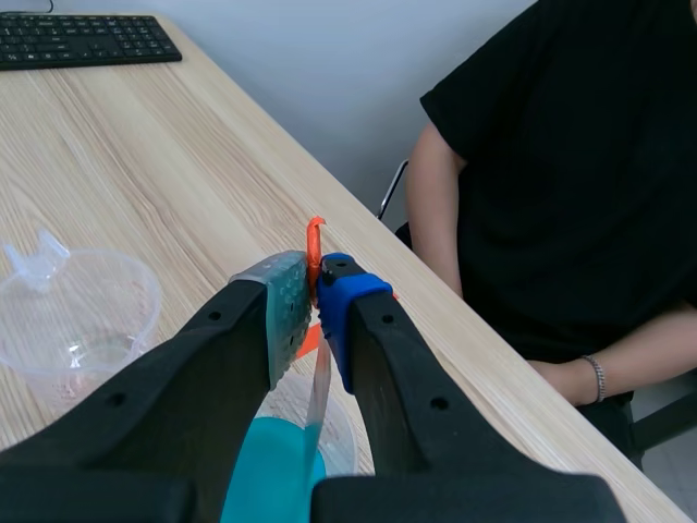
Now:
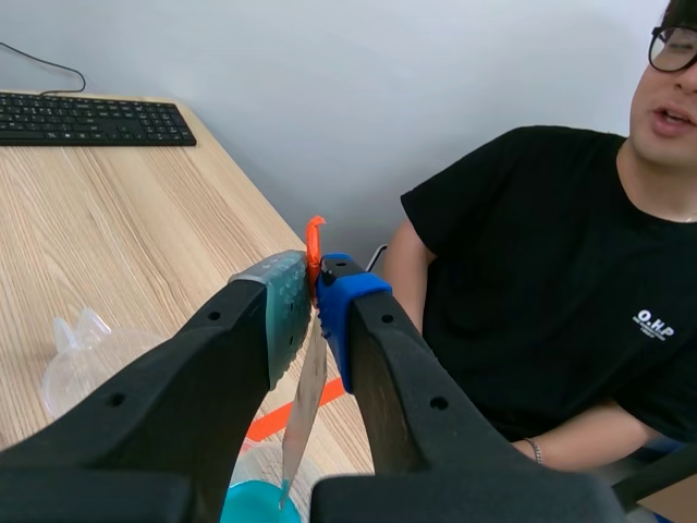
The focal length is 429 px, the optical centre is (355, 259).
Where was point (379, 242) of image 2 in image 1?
[400, 160]
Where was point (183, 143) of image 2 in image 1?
[166, 58]
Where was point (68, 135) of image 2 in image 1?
[31, 56]
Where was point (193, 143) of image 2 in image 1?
[178, 57]
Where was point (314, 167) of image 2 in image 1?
[321, 78]
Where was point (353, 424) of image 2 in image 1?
hidden
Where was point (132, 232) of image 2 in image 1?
[112, 156]
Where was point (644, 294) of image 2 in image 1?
out of view
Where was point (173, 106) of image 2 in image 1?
[152, 18]
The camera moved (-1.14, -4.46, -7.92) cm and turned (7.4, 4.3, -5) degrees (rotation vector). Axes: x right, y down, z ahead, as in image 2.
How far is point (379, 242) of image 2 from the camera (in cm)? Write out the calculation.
Match in image 1: (400, 160)
Lens distortion: small
Without the rotation = (400, 160) rotated by (-7.4, -4.3, 5) degrees = (373, 220)
Parallax in y = 220 - 242 = -22 px
Pixels from centre = 220 - 259 = -39 px
Depth = (focal length × move down - pixels from centre × move ahead) / parallax = (429 × (-4.46) - (-39) × (-7.92)) / (-22) = (-1913.34 - 308.88) / (-22) = -2222.22 / (-22) = 101.0 cm
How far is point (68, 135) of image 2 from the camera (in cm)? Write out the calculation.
Match in image 1: (31, 56)
Lens distortion: small
Without the rotation = (31, 56) rotated by (-7.4, -4.3, 5) degrees = (15, 82)
Parallax in x = 15 - 68 = -53 px
Pixels from centre = 15 - 355 = -340 px
Depth = (focal length × move right - pixels from centre × move ahead) / parallax = (429 × (-1.14) - (-340) × (-7.92)) / (-53) = (-489.06 - 2692.8) / (-53) = -3181.86 / (-53) = 60.0 cm
